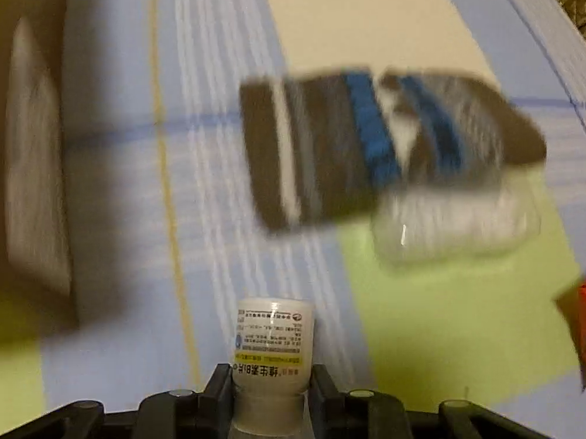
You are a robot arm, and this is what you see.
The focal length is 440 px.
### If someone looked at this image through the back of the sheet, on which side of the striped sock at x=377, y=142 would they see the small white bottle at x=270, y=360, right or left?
right

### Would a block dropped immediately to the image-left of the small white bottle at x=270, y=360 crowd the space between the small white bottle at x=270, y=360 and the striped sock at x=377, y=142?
no

